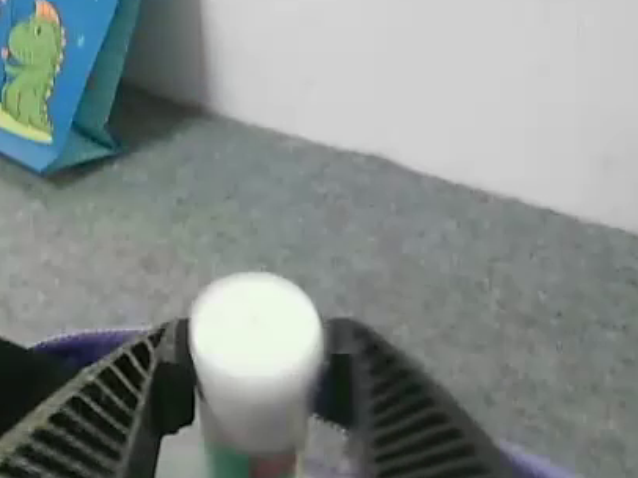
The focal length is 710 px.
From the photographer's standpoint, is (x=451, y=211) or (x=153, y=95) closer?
(x=451, y=211)

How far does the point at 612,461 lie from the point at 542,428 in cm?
3.1

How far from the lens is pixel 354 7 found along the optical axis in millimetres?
500

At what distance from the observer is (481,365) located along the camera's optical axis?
38.6 centimetres

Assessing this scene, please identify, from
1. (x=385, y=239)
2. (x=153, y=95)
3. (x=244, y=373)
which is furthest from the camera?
(x=153, y=95)

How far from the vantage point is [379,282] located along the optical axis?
1.446 feet

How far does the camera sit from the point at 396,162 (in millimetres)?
553

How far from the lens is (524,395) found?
0.37 metres

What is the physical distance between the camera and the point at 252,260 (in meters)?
0.46

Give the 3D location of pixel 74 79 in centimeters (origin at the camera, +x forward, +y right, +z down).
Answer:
(53.4, -19.0, -12.4)

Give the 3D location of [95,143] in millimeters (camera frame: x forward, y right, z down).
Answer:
(560, -181, -77)

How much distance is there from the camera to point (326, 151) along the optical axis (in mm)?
570

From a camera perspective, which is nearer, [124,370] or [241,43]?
[124,370]

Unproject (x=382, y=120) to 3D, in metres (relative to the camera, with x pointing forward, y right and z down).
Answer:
(0.541, 0.048, -0.090)

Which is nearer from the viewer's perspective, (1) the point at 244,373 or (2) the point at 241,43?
(1) the point at 244,373

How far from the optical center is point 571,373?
1.248 ft

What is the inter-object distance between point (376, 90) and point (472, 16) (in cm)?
9.6

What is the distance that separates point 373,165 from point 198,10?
0.20m

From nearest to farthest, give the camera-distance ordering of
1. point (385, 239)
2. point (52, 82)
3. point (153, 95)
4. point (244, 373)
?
1. point (244, 373)
2. point (385, 239)
3. point (52, 82)
4. point (153, 95)

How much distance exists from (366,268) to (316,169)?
127mm

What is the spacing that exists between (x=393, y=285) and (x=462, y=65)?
15.9 cm

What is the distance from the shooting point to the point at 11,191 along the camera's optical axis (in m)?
0.54

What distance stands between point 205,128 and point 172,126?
3.1 centimetres
